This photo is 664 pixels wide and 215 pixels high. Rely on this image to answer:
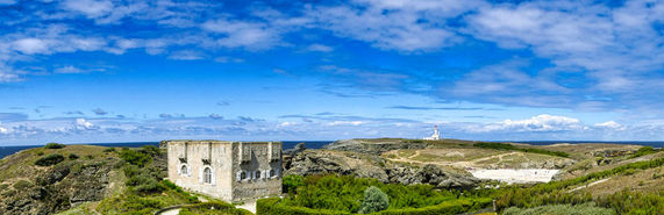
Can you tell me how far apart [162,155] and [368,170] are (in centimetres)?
2906

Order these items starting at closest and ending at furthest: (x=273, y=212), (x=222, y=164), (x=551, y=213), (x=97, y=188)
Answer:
(x=551, y=213)
(x=273, y=212)
(x=222, y=164)
(x=97, y=188)

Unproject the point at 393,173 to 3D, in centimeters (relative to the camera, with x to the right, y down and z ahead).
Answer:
(863, 947, 6610)

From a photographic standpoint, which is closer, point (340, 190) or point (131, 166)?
point (340, 190)

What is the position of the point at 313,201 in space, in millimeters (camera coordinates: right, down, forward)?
(-1496, 7362, 35703)

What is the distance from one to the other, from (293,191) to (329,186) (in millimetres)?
5537

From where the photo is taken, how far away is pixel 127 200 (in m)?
36.7

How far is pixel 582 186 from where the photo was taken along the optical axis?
1495 inches

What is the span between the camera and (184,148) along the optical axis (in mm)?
44628

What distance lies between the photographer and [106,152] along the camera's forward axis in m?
61.6

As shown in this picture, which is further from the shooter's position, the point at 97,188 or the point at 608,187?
the point at 97,188

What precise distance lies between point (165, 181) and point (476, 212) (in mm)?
30161

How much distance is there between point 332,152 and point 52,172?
132 feet

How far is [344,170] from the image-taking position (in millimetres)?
67199

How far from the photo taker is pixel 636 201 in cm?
2360

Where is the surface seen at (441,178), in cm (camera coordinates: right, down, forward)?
(1353, 892, 5860)

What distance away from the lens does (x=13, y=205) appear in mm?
45084

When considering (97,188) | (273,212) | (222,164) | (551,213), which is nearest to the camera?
(551,213)

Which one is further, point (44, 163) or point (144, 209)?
point (44, 163)

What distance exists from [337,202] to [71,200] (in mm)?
31309

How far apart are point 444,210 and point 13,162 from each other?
53272 millimetres

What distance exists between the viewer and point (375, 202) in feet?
110

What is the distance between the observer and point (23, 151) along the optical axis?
2359 inches
